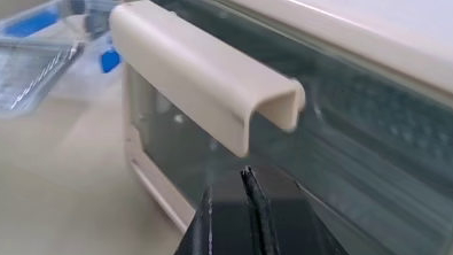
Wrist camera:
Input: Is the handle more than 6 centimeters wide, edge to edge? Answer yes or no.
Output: no
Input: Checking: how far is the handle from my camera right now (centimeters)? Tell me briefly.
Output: Around 17 centimeters.
